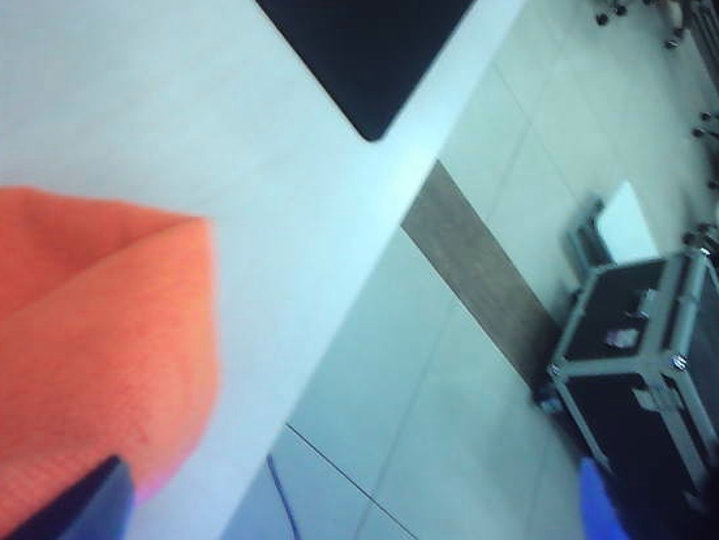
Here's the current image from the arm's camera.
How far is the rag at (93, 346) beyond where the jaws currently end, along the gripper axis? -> 98 millimetres
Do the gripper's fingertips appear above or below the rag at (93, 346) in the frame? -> below
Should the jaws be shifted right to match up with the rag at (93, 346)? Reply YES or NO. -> NO
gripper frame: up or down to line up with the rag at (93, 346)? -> down
